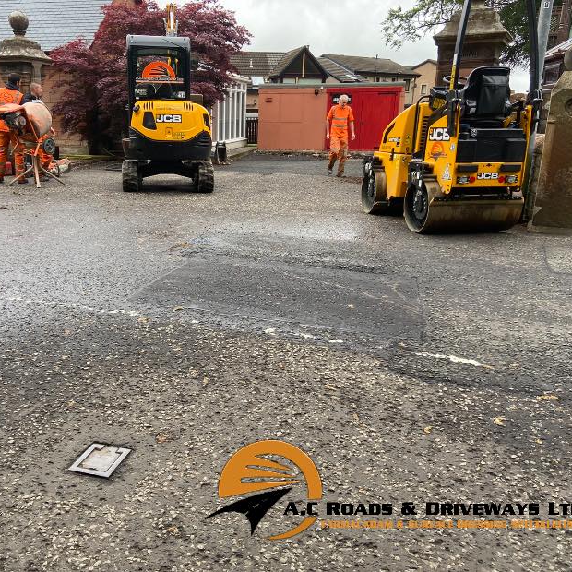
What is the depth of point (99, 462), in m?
2.58
